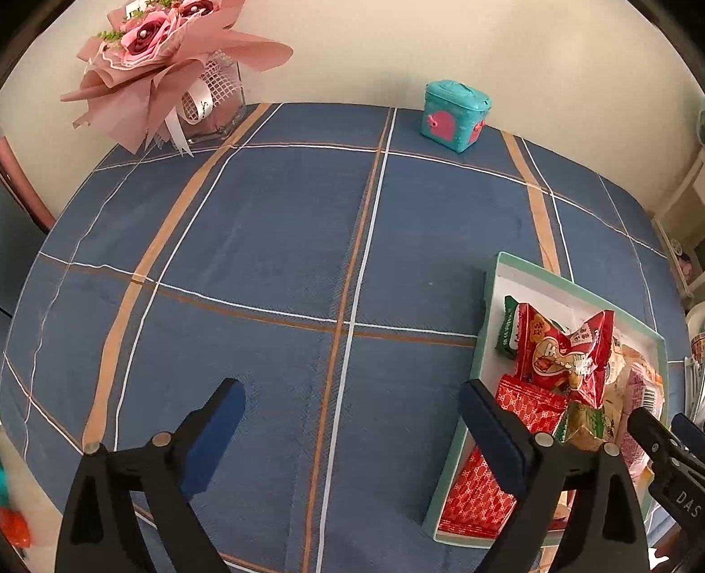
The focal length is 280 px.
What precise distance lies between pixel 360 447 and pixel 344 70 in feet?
1.668

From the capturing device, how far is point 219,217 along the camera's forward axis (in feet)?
0.885

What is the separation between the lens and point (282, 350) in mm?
204

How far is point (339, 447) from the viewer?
0.169 metres

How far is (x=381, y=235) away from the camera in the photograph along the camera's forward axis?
256mm

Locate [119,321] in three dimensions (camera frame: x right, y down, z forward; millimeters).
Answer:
(-240, 31, 208)

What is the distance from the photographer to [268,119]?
379 mm

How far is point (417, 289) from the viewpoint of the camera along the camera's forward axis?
0.753ft

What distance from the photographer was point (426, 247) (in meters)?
0.250

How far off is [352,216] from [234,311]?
14.2cm

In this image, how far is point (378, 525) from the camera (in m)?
0.139

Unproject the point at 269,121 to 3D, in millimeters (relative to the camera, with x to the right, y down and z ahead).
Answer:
(-132, -267, 374)

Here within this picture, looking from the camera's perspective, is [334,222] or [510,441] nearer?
[510,441]

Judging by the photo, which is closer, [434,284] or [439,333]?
[439,333]

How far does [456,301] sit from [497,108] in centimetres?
38.4

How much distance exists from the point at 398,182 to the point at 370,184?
0.102 ft

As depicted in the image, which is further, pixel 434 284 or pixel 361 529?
pixel 434 284

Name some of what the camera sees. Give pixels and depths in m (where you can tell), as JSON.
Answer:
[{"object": "blue plaid cloth", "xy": [284, 247], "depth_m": 0.248}, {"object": "glass vase", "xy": [235, 108]}, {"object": "teal toy box", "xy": [455, 115], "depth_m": 0.291}]
